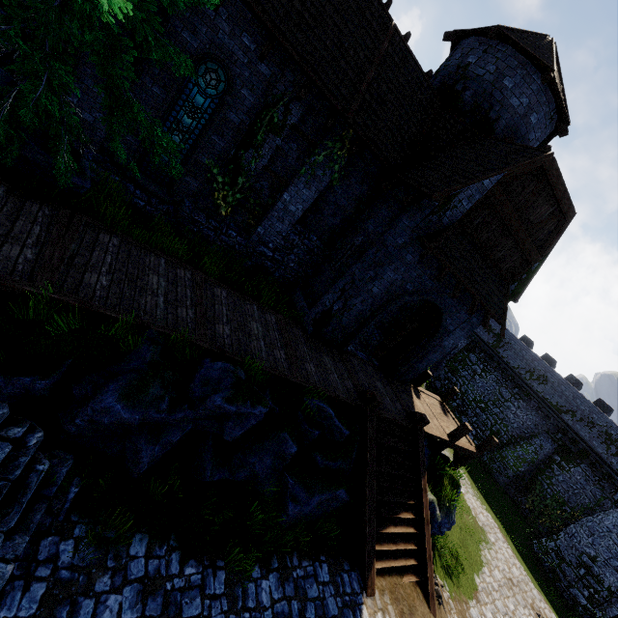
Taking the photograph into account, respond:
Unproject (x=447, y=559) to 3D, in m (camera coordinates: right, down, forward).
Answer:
(6.29, 11.37, 14.02)

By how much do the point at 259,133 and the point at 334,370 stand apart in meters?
7.75

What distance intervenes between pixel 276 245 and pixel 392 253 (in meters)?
4.35

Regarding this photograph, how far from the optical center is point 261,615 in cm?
563

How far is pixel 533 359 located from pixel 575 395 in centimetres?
445

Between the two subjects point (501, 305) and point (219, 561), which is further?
point (501, 305)

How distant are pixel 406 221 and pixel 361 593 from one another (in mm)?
10030

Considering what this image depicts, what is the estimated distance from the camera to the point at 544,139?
1348 cm

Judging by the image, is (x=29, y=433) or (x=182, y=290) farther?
(x=182, y=290)

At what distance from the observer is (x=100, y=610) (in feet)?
14.2

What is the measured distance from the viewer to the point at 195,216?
10227 mm

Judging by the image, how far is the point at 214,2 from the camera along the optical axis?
584 cm

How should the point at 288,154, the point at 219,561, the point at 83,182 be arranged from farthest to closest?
1. the point at 288,154
2. the point at 83,182
3. the point at 219,561

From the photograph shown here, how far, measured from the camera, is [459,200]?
9.15 metres

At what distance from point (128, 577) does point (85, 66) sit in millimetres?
10764

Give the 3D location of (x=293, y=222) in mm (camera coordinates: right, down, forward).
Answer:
(-581, -3153, 11273)

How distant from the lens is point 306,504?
6.96 meters

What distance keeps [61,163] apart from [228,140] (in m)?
5.04

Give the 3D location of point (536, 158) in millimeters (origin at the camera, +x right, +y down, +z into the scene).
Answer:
(6618, -4370, 8992)

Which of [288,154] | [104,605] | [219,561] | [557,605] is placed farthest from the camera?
[557,605]

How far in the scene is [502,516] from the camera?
22.5 meters

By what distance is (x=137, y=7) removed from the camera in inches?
227

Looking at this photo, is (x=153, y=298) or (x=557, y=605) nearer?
(x=153, y=298)
